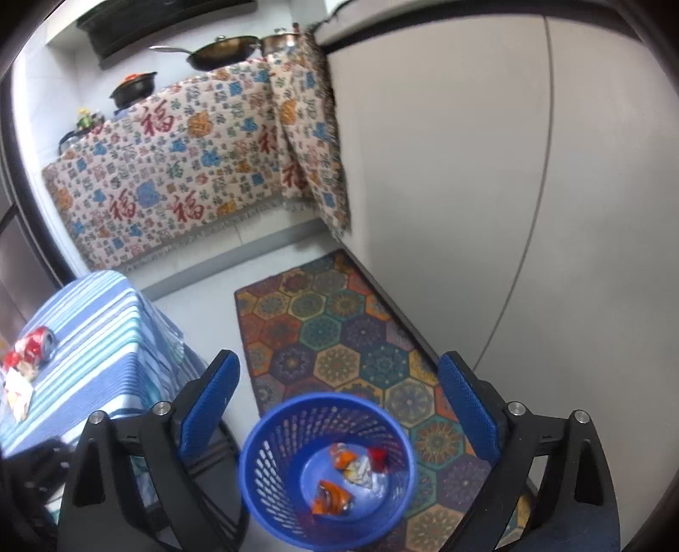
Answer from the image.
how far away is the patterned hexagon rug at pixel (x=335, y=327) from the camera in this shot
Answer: The patterned hexagon rug at pixel (x=335, y=327) sits about 758mm away.
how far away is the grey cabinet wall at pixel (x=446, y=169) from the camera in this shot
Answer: The grey cabinet wall at pixel (x=446, y=169) sits about 312mm away.
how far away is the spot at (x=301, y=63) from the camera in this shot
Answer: The spot at (x=301, y=63) sits about 486mm away.
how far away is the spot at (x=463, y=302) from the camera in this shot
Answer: The spot at (x=463, y=302) sits about 386mm away.
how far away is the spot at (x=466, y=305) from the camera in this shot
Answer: The spot at (x=466, y=305) sits about 380mm away.
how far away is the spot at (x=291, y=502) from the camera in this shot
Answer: The spot at (x=291, y=502) sits about 344mm away.
